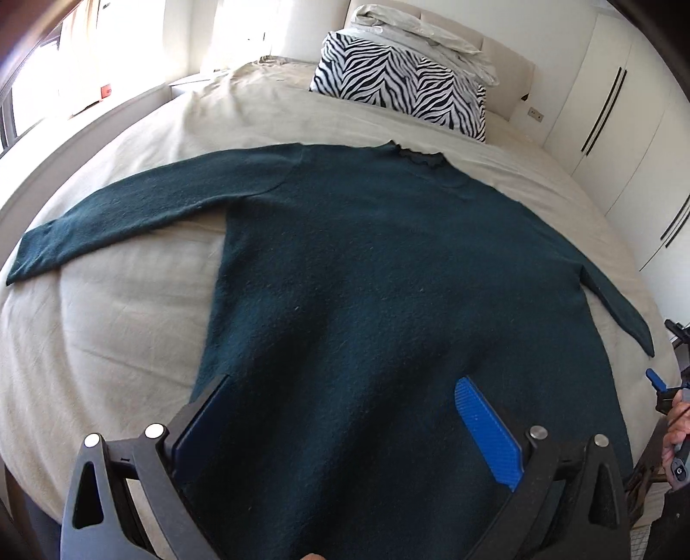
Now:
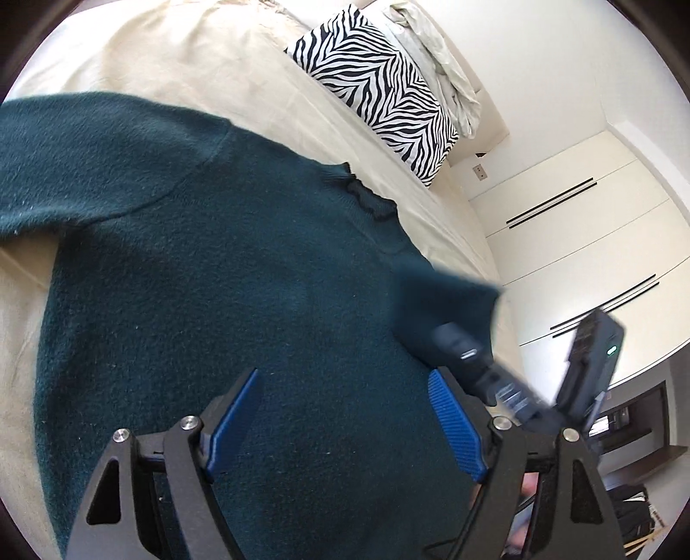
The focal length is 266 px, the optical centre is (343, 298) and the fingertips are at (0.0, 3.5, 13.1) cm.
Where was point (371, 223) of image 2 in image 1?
[428, 171]
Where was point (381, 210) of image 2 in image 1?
[434, 161]
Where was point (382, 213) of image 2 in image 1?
[436, 163]
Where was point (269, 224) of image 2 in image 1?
[350, 184]
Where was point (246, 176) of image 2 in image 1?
[324, 166]
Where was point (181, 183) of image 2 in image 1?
[288, 176]
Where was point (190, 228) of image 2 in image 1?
[302, 193]
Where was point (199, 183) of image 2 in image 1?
[298, 174]
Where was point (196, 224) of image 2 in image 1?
[305, 191]
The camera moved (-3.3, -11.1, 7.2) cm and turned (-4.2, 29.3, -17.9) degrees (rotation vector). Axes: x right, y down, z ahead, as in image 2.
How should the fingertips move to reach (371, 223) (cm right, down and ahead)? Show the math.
Match in image 1: (428, 171)
Lens distortion: too large to triangulate
Depth by eye: about 30.5 cm
Right of the camera: about 3.3 cm
Down from the camera: about -8.9 cm
From the fingertips = (right, down, depth) - fingertips = (3.3, -8.9, 30.5) - (0.0, 3.5, 13.1) = (3.3, -12.4, 17.4) cm
If I closed now, would that point be between the fingertips? no
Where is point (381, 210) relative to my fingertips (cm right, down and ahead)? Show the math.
Match in image 1: (434, 161)
Lens distortion: too large to triangulate
Depth by eye: about 32.5 cm
Right of the camera: about 5.0 cm
Down from the camera: about -11.4 cm
From the fingertips = (right, down, depth) - fingertips = (5.0, -11.4, 32.5) - (0.0, 3.5, 13.1) = (5.0, -14.9, 19.4) cm
If I closed now, would that point be between the fingertips? no
